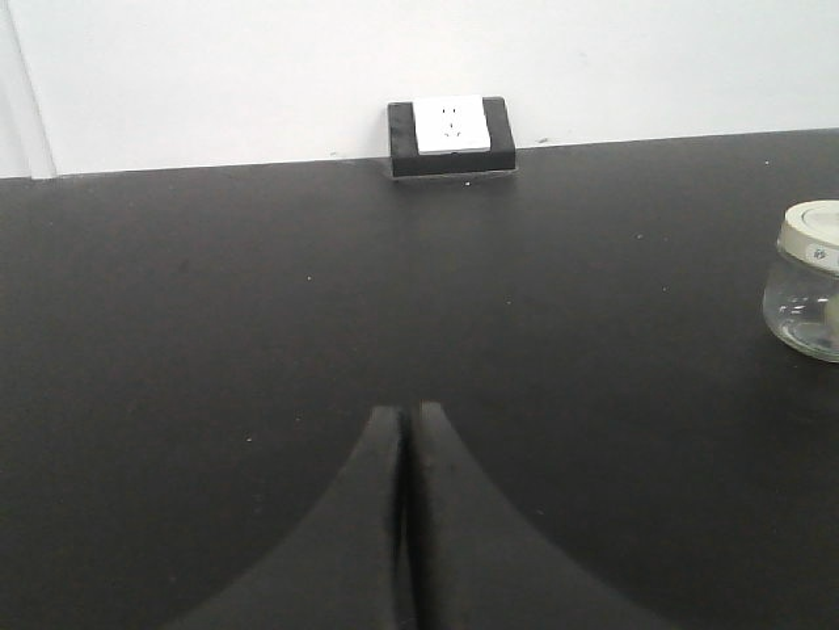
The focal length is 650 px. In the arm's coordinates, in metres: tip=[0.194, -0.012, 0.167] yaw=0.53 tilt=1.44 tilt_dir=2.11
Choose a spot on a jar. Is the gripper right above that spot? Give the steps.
Jar: pixel (802, 285)
Where the gripper would land: below the image
Offset right in the image ≈ 0.233 m
Offset up in the image ≈ 0.241 m
Image right, in the arm's axes = (cos(yaw), sin(yaw)) = (cos(0.53), sin(0.53)) = (0.863, 0.506)
Image up, in the arm's axes = (-sin(yaw), cos(yaw)) = (-0.506, 0.863)
Move = offset right × image right + offset up × image up = 0.233 × (0.863, 0.506) + 0.241 × (-0.506, 0.863) = (0.079, 0.326) m
New position = tip + move = (0.194, -0.012) + (0.079, 0.326) = (0.273, 0.314) m
Length of the move = √(0.079² + 0.326²) = 0.335 m
Lined up (within 0.02 m)? 0.335 ≥ 0.02, so no
